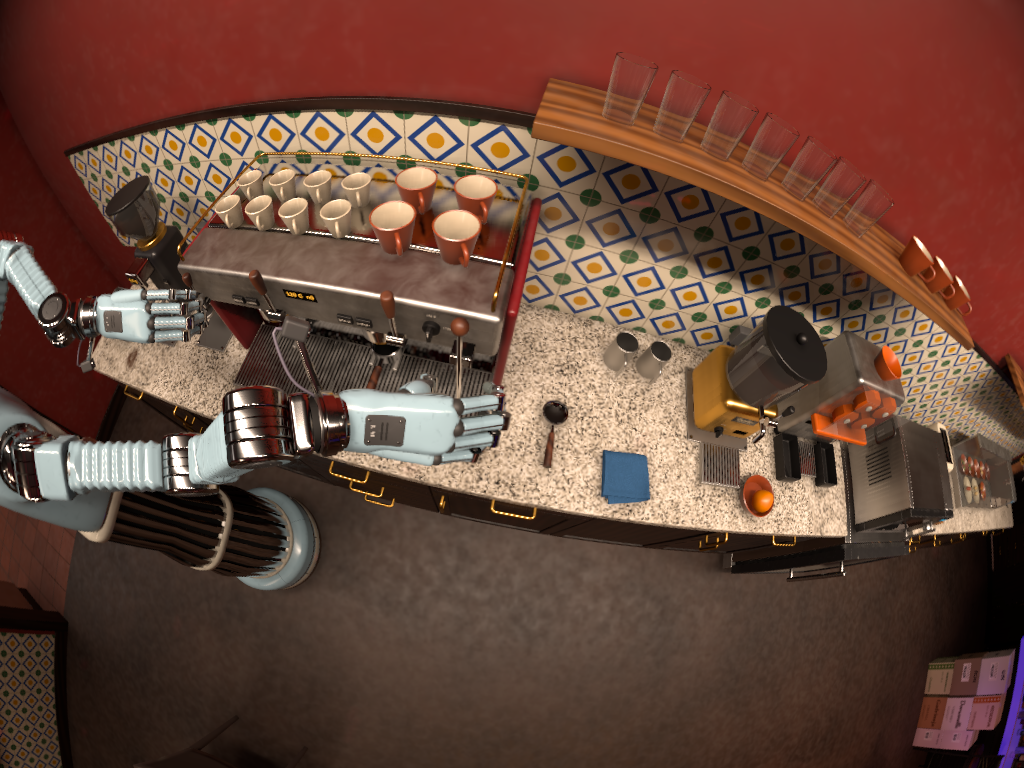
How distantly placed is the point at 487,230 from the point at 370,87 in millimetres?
439

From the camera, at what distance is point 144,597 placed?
1.233 metres

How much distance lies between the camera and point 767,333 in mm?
788

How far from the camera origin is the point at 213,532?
0.893 m

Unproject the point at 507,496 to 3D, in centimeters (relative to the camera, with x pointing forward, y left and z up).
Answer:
(95.5, 1.1, -28.3)

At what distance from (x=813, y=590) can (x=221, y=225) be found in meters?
3.272

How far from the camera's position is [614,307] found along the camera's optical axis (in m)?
1.164

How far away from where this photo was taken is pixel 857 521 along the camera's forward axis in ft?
3.338

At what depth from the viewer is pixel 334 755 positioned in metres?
1.114

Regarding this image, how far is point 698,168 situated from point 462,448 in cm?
53.3

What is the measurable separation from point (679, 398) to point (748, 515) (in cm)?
43.6

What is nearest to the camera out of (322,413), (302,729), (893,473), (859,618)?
(322,413)

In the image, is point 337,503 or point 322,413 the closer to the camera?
point 322,413

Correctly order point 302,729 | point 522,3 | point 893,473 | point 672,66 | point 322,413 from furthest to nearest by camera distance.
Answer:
point 302,729 > point 893,473 > point 672,66 > point 522,3 > point 322,413

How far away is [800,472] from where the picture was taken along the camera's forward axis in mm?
1033

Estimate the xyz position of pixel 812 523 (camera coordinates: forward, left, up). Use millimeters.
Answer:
(1008, -1035, -480)

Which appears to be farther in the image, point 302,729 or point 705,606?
point 705,606

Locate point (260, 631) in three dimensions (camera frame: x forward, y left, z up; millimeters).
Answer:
(1343, 1213, -1193)

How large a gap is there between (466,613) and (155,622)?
1.780m

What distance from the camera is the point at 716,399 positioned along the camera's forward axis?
98.1 cm

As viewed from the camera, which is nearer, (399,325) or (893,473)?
(399,325)

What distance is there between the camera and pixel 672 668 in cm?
150.8

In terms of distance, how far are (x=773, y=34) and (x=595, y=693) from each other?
2.355 metres
